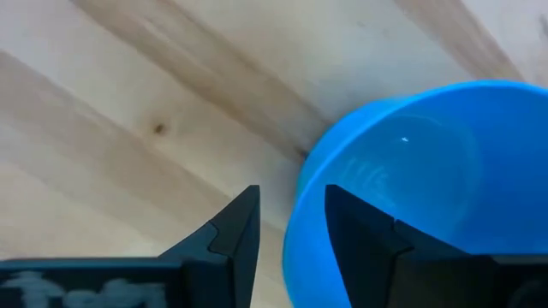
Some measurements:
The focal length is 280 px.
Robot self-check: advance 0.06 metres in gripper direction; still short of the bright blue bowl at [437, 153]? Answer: No.
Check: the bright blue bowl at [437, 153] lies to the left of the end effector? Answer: No.
